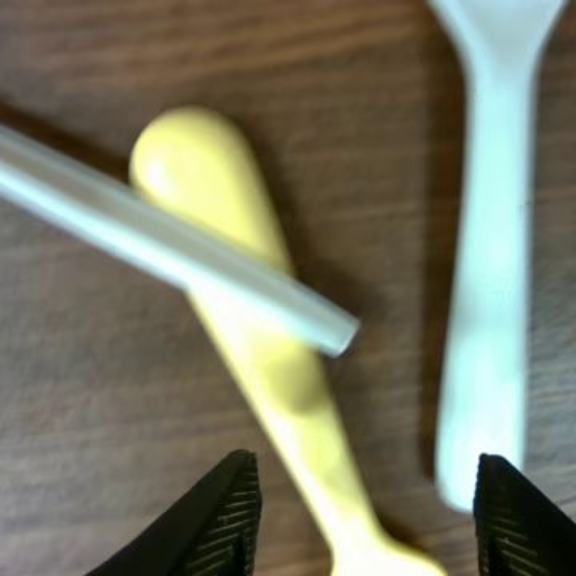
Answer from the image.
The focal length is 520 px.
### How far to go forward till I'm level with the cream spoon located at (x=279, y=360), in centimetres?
2.0

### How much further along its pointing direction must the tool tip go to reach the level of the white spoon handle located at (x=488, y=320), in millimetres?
33

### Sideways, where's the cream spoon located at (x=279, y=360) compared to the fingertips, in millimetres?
18 left

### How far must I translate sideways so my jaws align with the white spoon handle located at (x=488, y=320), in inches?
1.1 right

